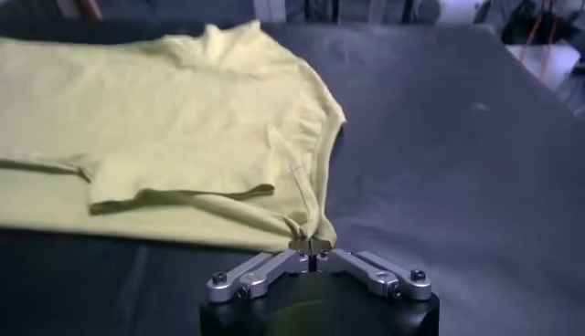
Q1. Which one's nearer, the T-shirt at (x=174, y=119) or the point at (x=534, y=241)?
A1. the point at (x=534, y=241)

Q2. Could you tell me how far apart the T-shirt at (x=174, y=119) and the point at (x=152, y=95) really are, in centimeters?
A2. around 6 centimetres

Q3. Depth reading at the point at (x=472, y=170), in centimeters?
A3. around 30 centimetres

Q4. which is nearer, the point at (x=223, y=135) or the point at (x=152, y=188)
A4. the point at (x=152, y=188)

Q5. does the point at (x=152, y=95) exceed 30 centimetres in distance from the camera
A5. yes

